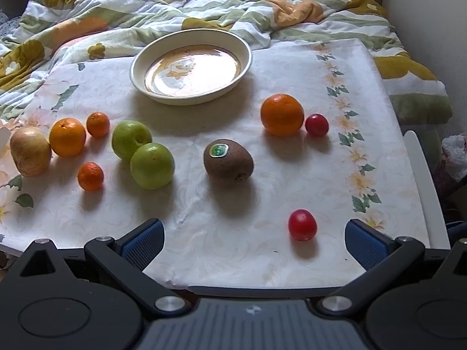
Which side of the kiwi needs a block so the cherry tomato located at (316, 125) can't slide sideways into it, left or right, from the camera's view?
right
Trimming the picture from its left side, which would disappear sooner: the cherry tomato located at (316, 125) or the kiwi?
the kiwi
